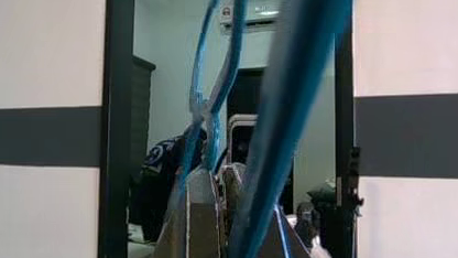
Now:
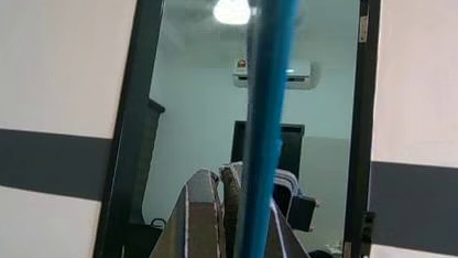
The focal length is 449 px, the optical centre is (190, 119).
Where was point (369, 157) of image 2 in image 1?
[352, 93]
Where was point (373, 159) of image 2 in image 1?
[356, 95]
